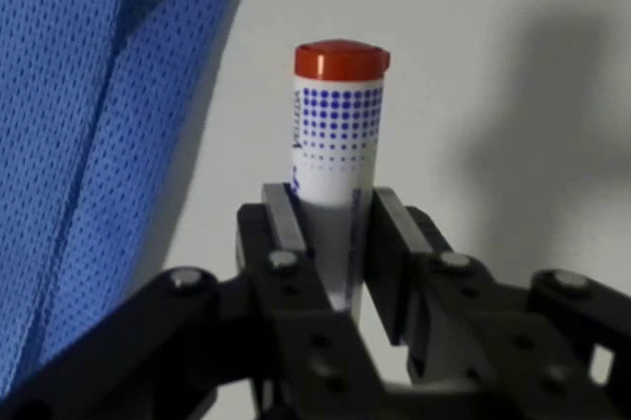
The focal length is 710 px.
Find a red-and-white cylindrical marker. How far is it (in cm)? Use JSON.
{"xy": [339, 65], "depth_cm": 15.2}
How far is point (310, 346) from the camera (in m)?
0.099
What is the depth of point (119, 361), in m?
0.101
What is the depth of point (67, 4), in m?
0.202
